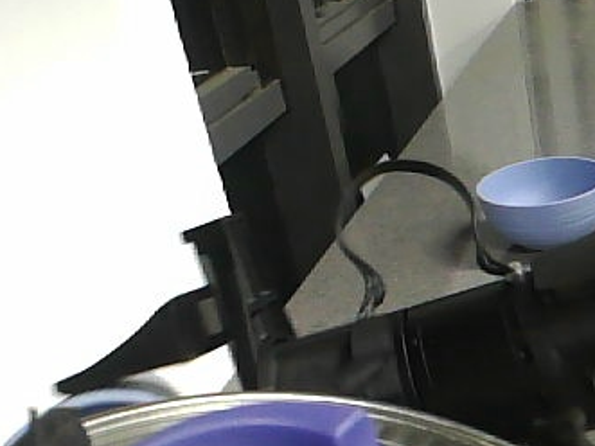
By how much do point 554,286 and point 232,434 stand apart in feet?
0.651

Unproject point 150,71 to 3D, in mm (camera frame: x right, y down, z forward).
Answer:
(-129, -133, 779)

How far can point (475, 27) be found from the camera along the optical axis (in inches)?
97.18

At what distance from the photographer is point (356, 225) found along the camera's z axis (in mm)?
1165

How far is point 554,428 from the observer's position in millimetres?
108

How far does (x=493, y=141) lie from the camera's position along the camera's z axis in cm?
136.1

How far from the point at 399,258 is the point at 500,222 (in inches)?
5.25

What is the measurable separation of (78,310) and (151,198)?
13.7 cm

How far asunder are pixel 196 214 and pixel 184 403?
677mm

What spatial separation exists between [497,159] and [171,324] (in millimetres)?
1019

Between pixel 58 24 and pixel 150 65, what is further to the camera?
pixel 150 65

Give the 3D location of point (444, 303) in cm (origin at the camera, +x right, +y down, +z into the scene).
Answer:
(5.3, 2.9, 31.5)

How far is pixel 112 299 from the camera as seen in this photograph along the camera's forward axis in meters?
0.711

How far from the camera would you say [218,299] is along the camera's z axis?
32.8 cm

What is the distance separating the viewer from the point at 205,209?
0.854 metres

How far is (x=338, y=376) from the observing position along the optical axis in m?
0.307

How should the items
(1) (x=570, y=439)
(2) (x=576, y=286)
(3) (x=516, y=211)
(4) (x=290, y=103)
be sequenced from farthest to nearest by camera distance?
(4) (x=290, y=103) → (3) (x=516, y=211) → (2) (x=576, y=286) → (1) (x=570, y=439)

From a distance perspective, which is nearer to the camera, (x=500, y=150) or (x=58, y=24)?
(x=58, y=24)

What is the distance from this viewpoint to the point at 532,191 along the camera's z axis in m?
1.023

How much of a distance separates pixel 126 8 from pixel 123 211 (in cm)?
17.2

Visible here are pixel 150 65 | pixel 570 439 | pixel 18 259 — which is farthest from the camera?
pixel 150 65

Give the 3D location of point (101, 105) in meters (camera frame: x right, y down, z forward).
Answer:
(-0.156, -0.094, 0.712)

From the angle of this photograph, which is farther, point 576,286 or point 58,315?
point 58,315
